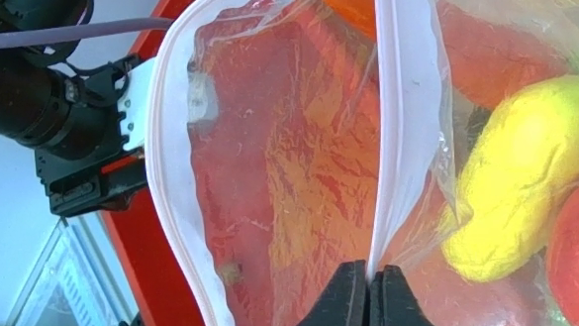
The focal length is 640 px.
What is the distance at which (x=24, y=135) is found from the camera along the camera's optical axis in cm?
45.4

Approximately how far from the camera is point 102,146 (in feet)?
1.629

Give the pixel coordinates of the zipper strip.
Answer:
[395, 71]

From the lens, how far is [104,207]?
1.742 ft

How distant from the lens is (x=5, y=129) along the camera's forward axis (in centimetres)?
44.6

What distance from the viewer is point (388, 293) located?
11.8 centimetres

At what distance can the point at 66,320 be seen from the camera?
0.813 metres

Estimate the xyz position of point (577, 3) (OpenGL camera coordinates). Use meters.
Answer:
(0.190, 0.105, -0.406)

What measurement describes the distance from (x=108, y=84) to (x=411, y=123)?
0.403 m

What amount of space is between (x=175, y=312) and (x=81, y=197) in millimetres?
136

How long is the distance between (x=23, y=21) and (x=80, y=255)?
1.440ft

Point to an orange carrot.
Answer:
[485, 55]

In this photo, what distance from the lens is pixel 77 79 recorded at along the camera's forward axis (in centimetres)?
48.9

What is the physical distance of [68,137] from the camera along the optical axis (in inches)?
18.77

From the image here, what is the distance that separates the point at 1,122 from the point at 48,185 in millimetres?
87

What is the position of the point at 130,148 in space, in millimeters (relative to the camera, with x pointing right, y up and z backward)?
(-115, 10, -488)
